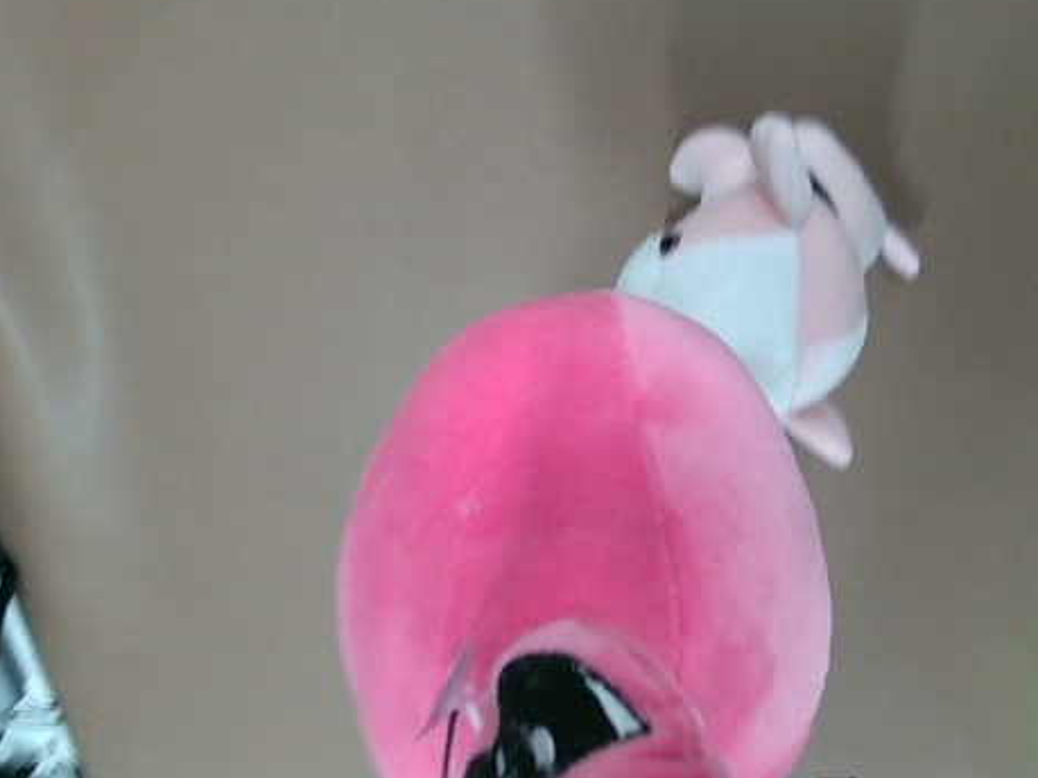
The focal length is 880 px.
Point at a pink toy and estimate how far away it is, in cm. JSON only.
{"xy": [589, 602], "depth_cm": 16.6}
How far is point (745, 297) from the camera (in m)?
0.369
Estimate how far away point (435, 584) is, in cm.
17.6
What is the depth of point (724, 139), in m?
0.455
